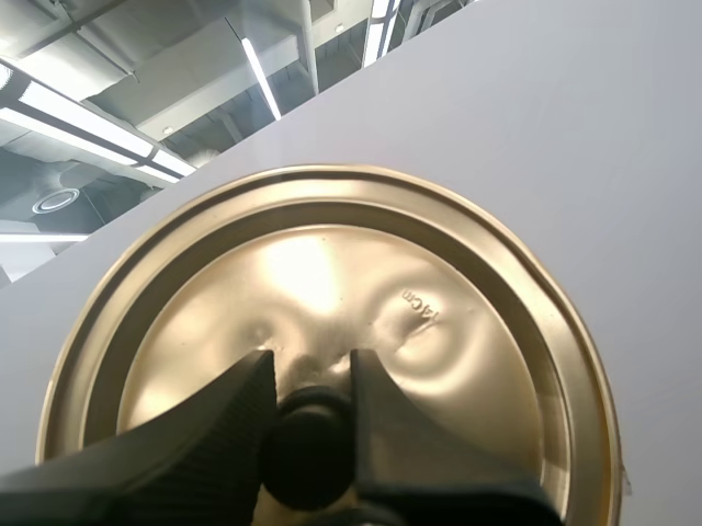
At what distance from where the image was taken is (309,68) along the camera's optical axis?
269.0 cm

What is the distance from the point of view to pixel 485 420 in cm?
13.3

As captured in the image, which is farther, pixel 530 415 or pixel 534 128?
pixel 534 128

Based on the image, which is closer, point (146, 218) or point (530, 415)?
point (530, 415)

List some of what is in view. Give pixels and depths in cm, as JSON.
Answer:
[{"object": "gold lid", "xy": [330, 287], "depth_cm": 14.3}]

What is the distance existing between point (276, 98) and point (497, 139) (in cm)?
265.9

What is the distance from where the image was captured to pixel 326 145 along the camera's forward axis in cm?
35.6

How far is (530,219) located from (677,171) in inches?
4.61

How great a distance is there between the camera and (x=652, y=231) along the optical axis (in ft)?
1.016

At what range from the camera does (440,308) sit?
0.463 ft

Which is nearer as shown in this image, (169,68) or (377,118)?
(377,118)

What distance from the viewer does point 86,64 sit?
1912 millimetres

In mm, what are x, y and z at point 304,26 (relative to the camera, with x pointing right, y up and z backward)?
(-299, 1294, -2330)

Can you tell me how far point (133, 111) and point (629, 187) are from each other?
2596 mm

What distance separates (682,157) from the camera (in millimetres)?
322

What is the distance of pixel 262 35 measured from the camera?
2.262 m

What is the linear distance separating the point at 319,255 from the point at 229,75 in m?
2.619

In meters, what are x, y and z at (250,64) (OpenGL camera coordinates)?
(-0.615, 1.126, -2.412)
